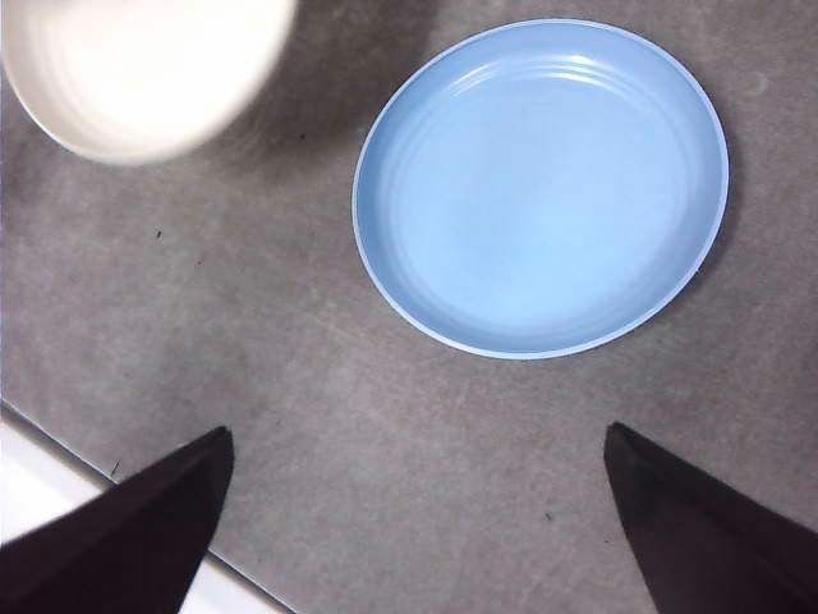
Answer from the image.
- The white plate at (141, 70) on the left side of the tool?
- Yep
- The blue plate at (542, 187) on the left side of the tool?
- Nope
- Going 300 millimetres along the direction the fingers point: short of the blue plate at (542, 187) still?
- Nope
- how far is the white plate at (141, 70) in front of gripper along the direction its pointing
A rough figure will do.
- 28 centimetres
